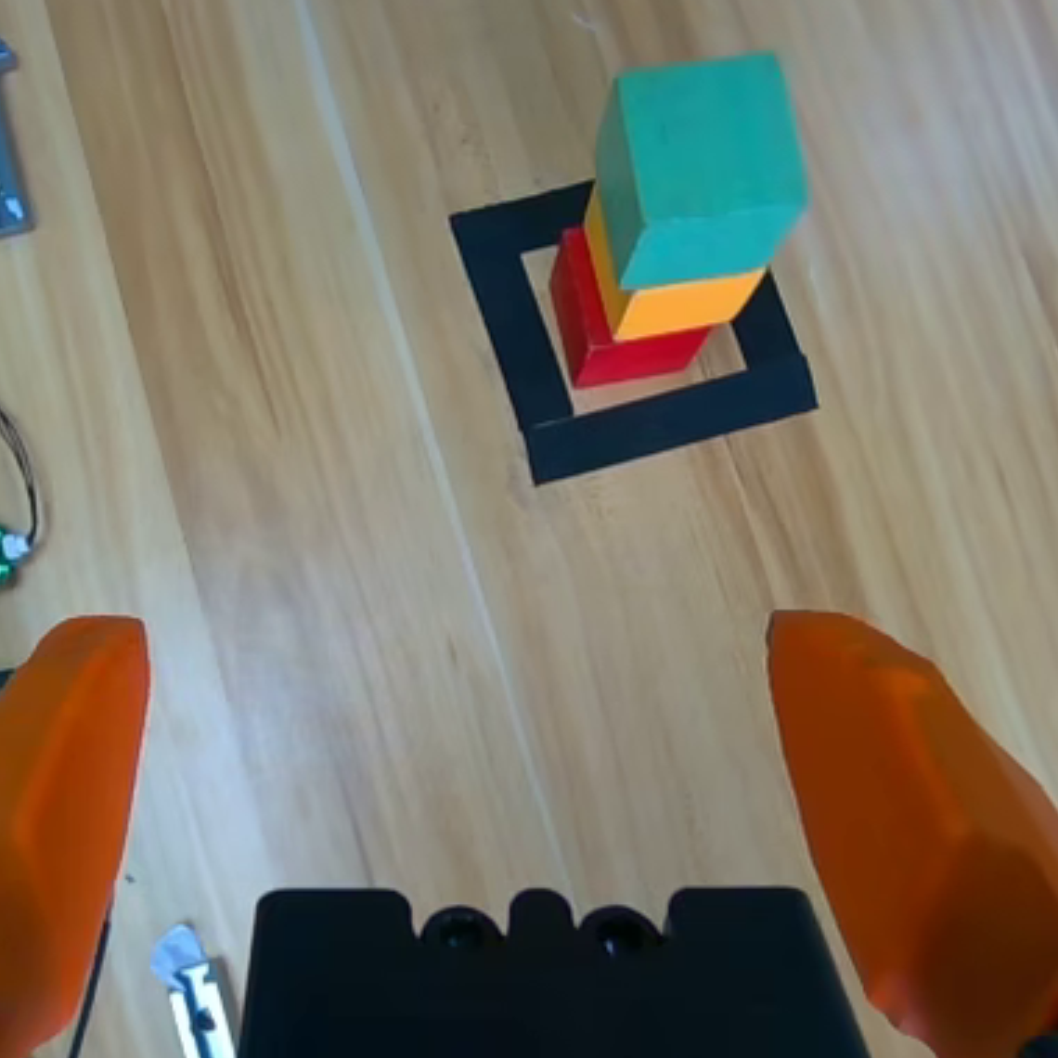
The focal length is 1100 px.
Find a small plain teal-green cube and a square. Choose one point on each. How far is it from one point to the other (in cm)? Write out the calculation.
Small plain teal-green cube: at (700, 151), depth ≈ 26.2 cm
Square: at (569, 444), depth ≈ 37.4 cm
Difference in the image plane ≈ 5.8 cm
Depth difference = 37.4 - 26.2 = 11.2 cm
Distance = √(difference in the image plane² + depth difference²) = √(5.8² + 11.2²) = 12.6 cm
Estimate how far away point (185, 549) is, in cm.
36.9
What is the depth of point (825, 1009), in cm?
7.4
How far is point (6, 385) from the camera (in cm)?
37.7
